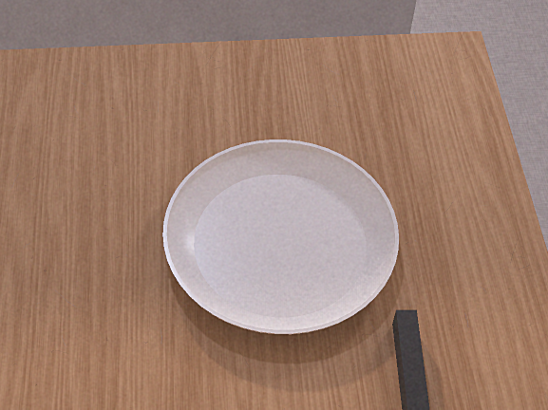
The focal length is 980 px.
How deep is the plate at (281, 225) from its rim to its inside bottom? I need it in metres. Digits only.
0.018
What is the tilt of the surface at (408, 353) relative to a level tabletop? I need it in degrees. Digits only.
0
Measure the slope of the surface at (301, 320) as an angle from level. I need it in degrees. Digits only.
30
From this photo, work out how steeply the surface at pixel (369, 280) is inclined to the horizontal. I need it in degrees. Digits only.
34
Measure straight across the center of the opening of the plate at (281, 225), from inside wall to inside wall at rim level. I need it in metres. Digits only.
0.186
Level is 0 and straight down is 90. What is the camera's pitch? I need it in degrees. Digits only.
54
